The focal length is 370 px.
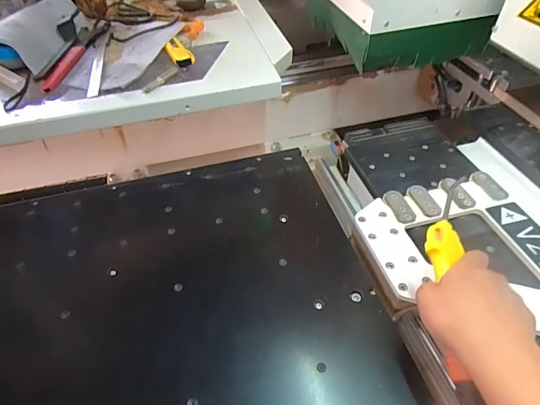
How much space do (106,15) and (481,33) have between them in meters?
0.710

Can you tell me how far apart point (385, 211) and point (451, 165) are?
0.547ft

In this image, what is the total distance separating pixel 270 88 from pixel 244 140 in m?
0.412

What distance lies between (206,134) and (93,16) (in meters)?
0.353

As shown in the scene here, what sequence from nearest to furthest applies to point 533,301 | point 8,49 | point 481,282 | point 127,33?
point 481,282 → point 533,301 → point 8,49 → point 127,33

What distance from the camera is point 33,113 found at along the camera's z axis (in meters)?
0.528

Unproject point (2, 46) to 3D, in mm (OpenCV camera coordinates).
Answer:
(-402, -234, 539)

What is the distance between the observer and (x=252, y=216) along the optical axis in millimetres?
549

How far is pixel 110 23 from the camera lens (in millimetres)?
656

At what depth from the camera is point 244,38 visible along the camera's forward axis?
64.9 cm

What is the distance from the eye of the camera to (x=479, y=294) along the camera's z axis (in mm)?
334

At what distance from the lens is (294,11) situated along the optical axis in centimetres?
121.7

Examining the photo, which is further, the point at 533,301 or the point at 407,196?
the point at 407,196

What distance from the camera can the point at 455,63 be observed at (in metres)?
0.810

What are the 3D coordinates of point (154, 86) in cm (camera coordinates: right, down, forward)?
(-17.4, -17.4, 55.0)

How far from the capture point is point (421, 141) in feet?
2.165

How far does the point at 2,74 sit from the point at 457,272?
68.2 centimetres

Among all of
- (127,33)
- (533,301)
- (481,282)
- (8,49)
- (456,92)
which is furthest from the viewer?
(456,92)

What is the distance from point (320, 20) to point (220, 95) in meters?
0.405

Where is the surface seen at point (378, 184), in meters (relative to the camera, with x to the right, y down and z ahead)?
(0.172, -0.028, 0.599)

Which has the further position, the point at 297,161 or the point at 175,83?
the point at 297,161

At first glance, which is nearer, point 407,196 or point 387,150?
point 407,196

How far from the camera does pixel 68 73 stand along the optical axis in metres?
0.581
